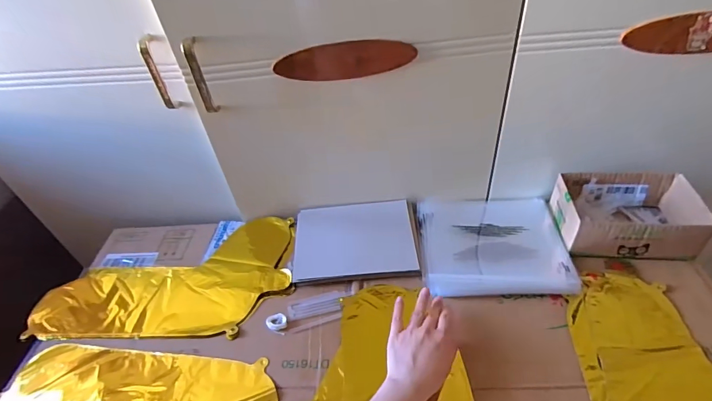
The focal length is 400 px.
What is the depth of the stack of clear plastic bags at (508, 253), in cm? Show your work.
Edge pixels: (420, 254), (568, 250)
Actual size ≈ 23.7 cm
Size in the image = √((568 - 420)² + (254 - 250)²) = 148 px
Depth = focal length × actual size / size in the image = 400 × 23.7 / 148 = 64.1 cm
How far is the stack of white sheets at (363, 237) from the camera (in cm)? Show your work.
Edge pixels: (292, 254), (417, 244)
Actual size ≈ 20.9 cm
Size in the image = √((417 - 292)² + (254 - 244)²) = 125 px
Depth = focal length × actual size / size in the image = 400 × 20.9 / 125 = 66.9 cm
